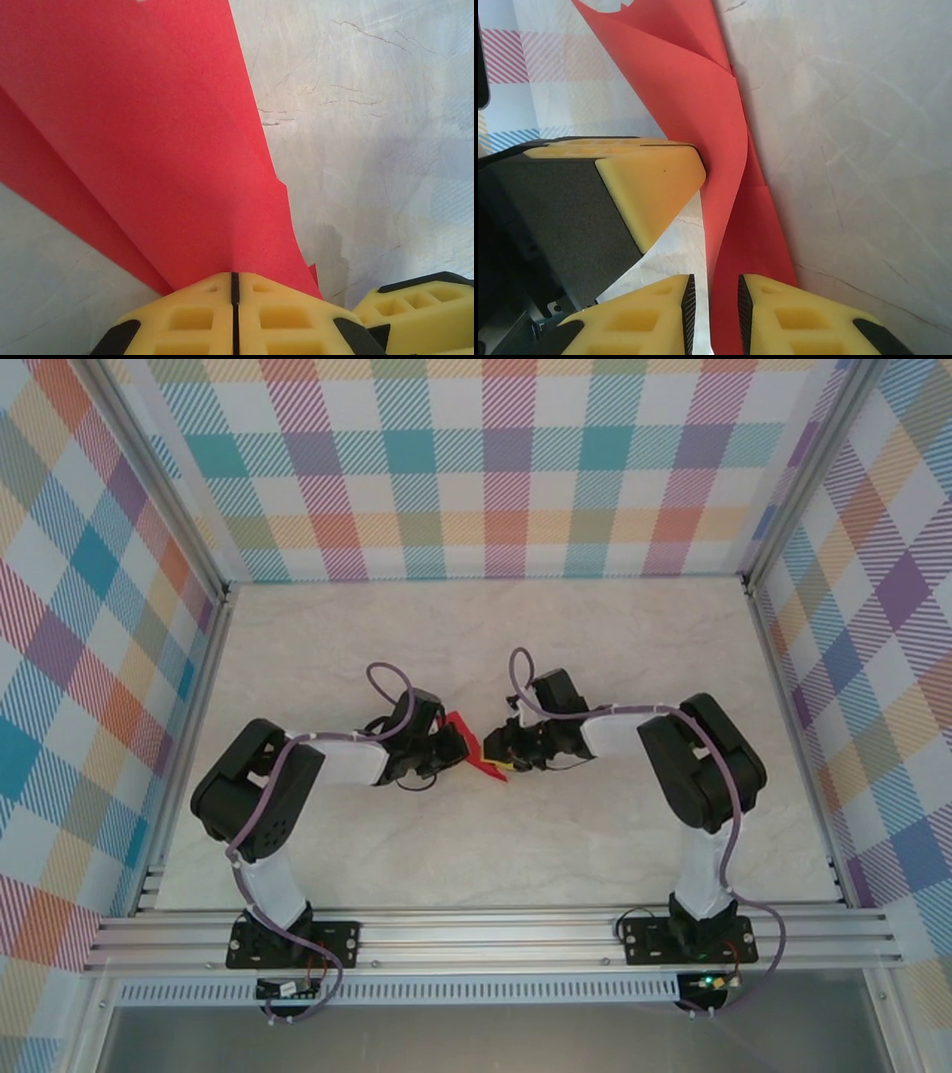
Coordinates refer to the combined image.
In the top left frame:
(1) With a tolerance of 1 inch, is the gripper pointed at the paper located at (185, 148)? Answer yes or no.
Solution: no
